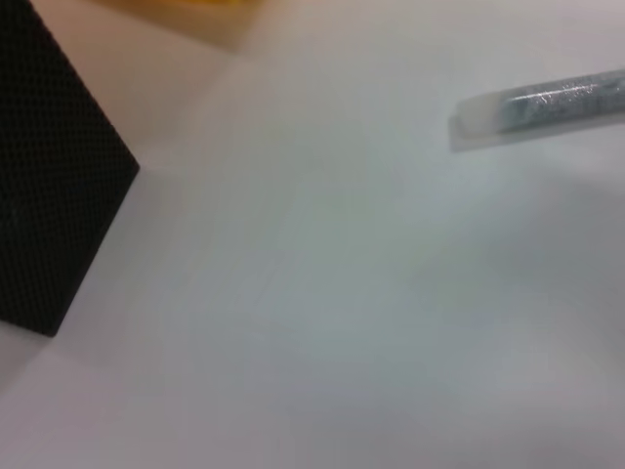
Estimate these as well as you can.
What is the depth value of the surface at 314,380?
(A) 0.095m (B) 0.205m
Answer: (B) 0.205m
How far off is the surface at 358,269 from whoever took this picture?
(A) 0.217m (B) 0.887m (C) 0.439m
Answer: (A) 0.217m
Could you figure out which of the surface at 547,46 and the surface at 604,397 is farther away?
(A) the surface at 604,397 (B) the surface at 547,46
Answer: (B) the surface at 547,46
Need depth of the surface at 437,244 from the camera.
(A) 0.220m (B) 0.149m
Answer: (A) 0.220m
